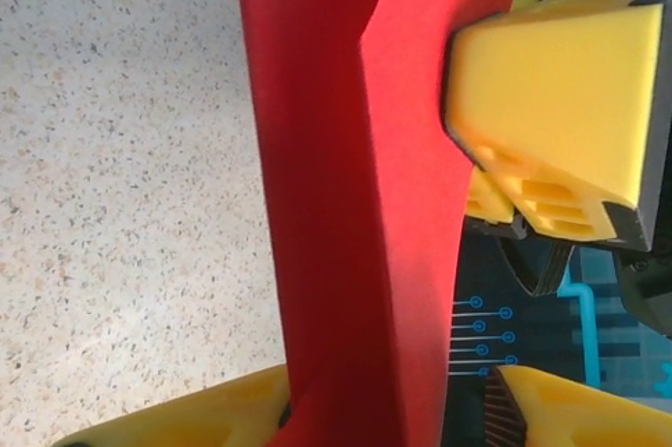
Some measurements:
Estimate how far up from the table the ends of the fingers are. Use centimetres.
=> 17.1 cm
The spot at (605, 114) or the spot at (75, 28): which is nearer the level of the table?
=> the spot at (75, 28)
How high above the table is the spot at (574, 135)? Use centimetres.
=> 20.3 cm
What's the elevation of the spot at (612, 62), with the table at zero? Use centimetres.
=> 21.0 cm
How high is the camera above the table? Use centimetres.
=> 19.8 cm
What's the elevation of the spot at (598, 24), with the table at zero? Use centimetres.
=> 20.9 cm
